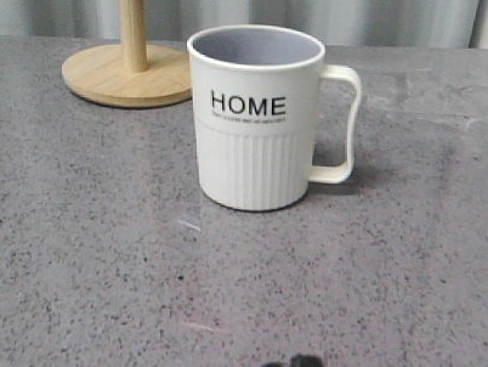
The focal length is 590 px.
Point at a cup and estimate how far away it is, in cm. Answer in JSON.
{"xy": [257, 74], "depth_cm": 31.2}
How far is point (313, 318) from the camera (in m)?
0.29
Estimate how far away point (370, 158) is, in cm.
44.5
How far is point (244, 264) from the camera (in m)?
0.33
